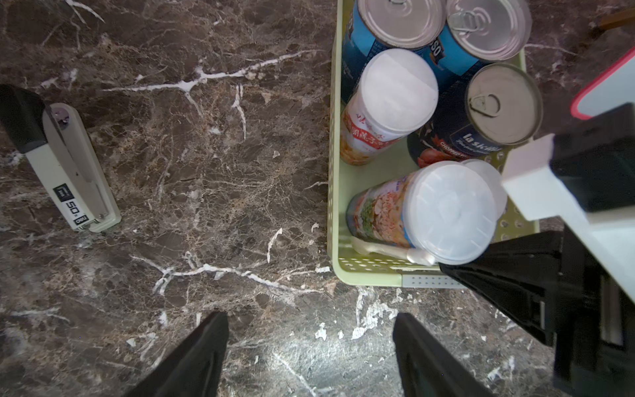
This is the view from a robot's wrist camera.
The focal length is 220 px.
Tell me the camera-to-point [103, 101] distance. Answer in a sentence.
It's 277 mm away.

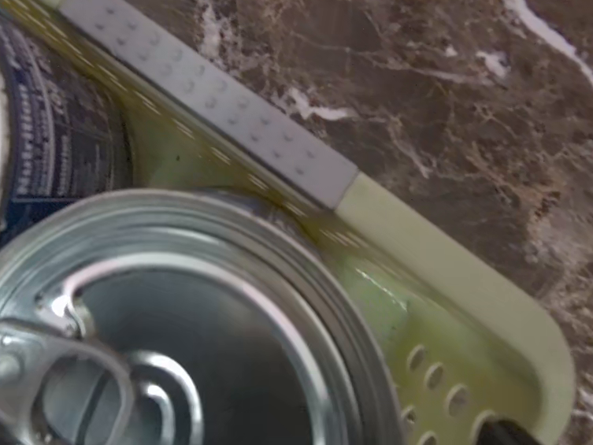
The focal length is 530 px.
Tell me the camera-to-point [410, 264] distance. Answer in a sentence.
It's 128 mm away.

